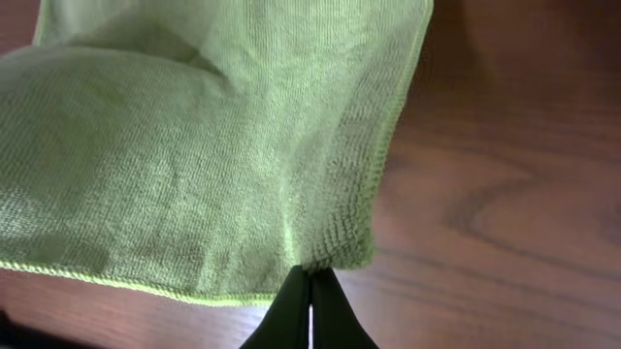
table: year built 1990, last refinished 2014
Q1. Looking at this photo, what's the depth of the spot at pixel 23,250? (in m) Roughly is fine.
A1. 0.15 m

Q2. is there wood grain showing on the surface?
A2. Yes, there is.

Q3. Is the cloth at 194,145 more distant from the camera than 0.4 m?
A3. no

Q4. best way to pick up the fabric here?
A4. Pinch it gently near an edge or fold and lift slowly so it doesn't slip or bunch up.

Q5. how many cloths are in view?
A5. There is one cloth in view.

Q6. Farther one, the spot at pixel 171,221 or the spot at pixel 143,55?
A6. the spot at pixel 143,55

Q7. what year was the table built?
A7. The table was built in 1990.

